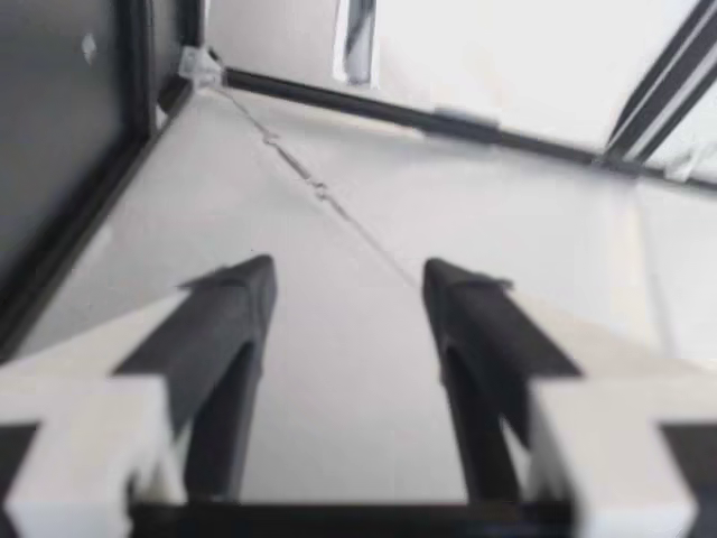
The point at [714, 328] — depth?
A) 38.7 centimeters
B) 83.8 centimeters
B
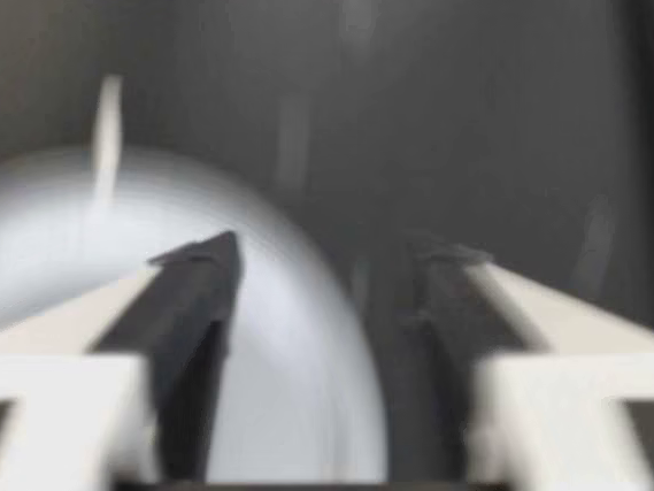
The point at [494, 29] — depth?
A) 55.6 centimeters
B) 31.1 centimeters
A
